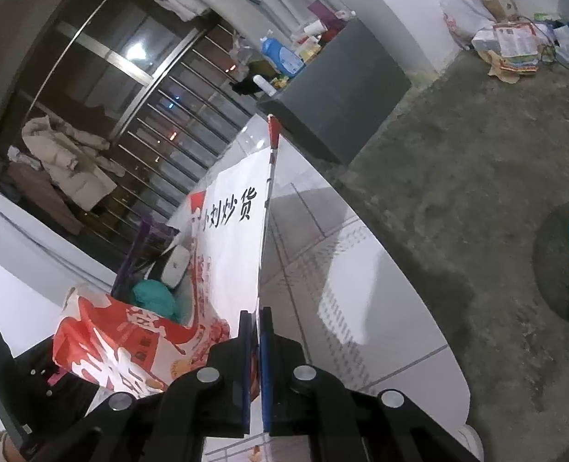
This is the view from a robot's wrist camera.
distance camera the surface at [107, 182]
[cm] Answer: 176.9 centimetres
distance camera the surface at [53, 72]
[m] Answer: 1.641 metres
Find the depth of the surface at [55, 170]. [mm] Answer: 1457 millimetres
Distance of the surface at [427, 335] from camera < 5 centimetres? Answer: Nope
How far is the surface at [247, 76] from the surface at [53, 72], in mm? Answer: 1900 millimetres
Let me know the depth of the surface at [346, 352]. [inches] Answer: 4.5 inches
